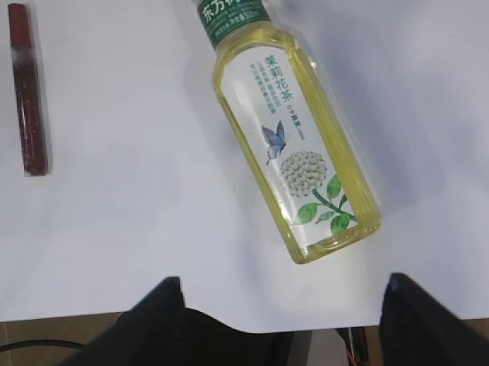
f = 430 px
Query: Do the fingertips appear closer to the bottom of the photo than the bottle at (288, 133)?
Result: yes
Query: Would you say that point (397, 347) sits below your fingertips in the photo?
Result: yes
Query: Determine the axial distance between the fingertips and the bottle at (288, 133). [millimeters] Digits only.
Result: 138
